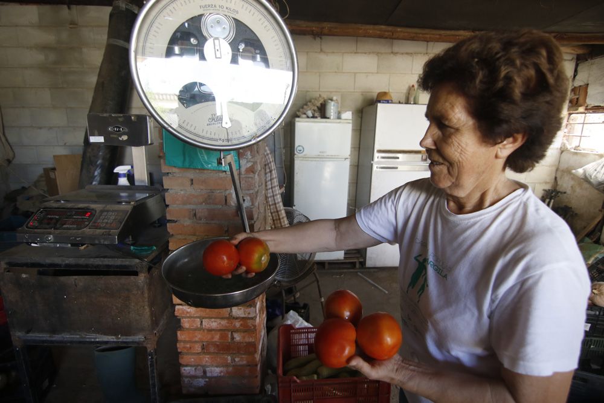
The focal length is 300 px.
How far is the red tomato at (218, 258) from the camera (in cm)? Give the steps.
Endpoints: (222, 238), (222, 276)
Physical span ≈ 9.4 cm
Span in pixels = 276 − 238 = 38 px
Distance = focal length × physical span / span in pixels = 300 × 9.4 / 38 = 74.2 cm
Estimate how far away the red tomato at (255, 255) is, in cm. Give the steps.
Endpoints: (253, 237), (253, 273)
Physical span ≈ 9.4 cm
Span in pixels = 273 − 237 = 36 px
Distance = focal length × physical span / span in pixels = 300 × 9.4 / 36 = 78.3 cm
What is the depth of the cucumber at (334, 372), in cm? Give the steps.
Endpoints: (316, 372), (352, 372)
Physical span ≈ 12.6 cm
Span in pixels = 352 − 316 = 36 px
Distance = focal length × physical span / span in pixels = 300 × 12.6 / 36 = 105.0 cm
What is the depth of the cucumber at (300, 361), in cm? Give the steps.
Endpoints: (283, 367), (315, 355)
Physical span ≈ 13.0 cm
Span in pixels = √((315 − 283)² + (367 − 355)²) = 34 px
Distance = focal length × physical span / span in pixels = 300 × 13.0 / 34 = 114.7 cm
